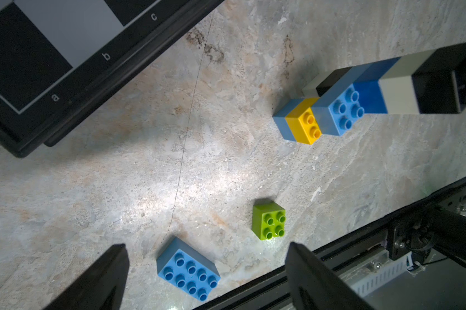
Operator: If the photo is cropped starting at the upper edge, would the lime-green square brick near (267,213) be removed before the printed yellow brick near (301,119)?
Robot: No.
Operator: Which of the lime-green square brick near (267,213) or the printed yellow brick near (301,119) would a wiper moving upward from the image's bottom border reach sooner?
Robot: The lime-green square brick.
